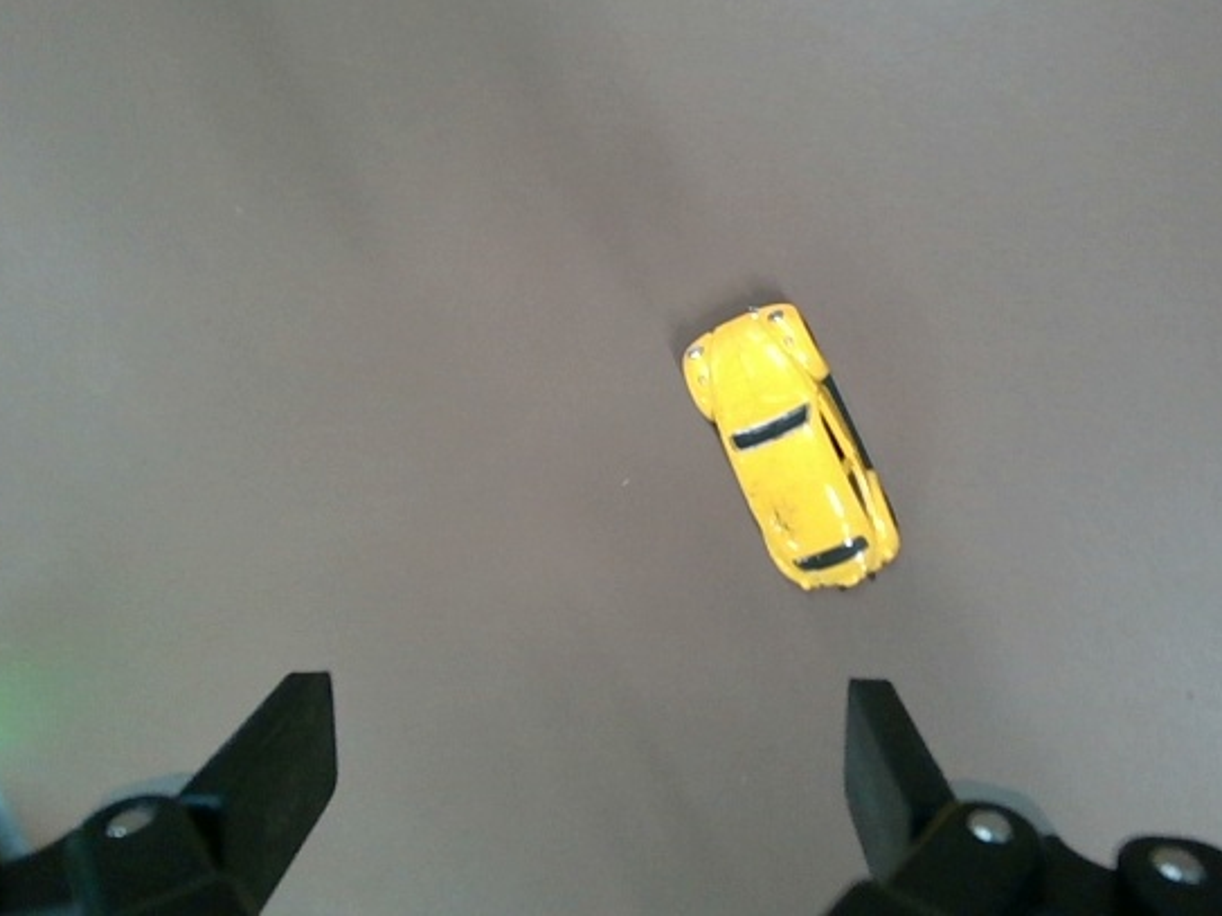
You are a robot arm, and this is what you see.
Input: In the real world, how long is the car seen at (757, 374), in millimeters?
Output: I make the car seen at (757, 374) about 102 mm.
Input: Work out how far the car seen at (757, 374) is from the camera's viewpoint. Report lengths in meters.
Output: It's roughly 0.290 m from the lens.
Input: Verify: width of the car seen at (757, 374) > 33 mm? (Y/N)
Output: Y
